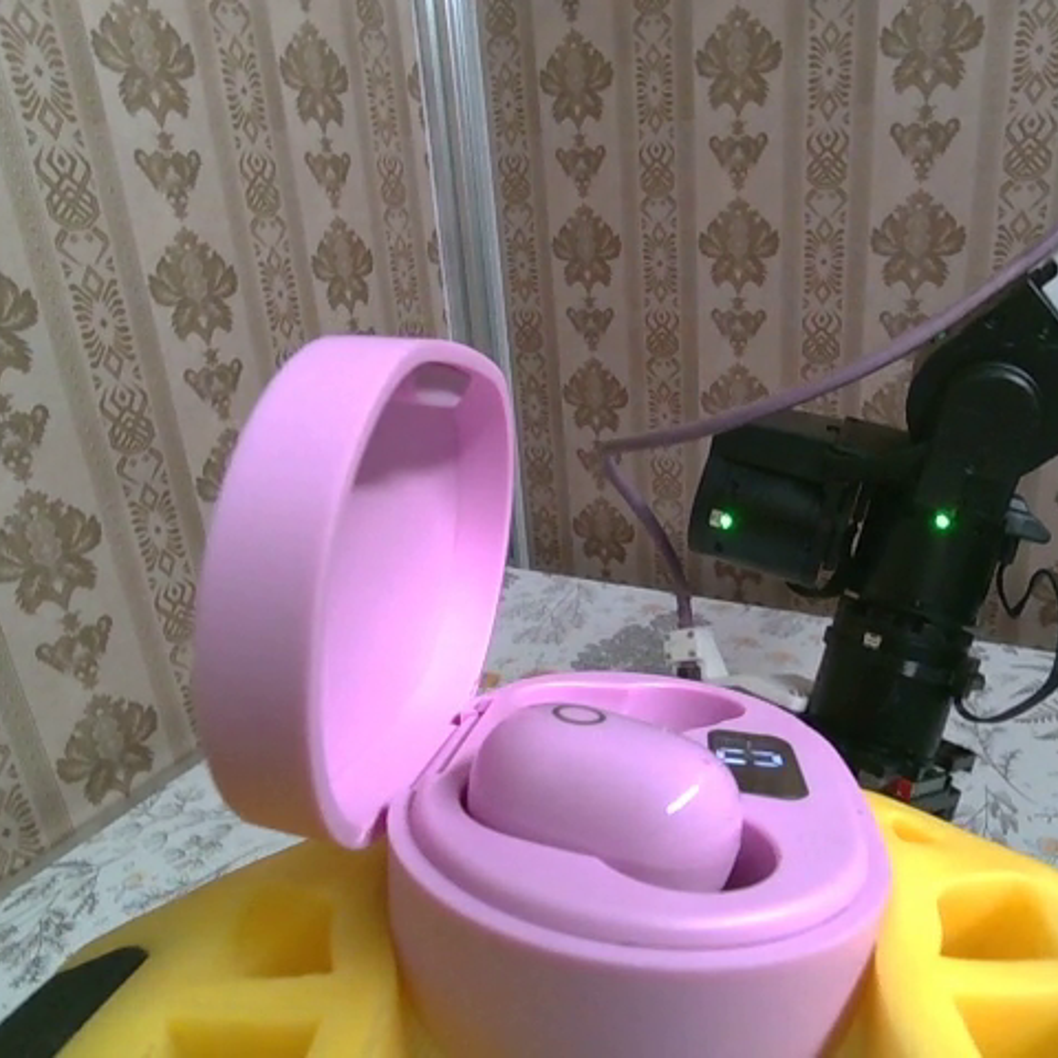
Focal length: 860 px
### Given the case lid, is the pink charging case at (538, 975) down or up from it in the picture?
Down.

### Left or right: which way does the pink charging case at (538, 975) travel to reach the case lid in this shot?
Left.

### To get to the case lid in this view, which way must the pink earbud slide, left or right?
Left.

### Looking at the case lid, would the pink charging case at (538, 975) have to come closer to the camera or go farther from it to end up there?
Farther.

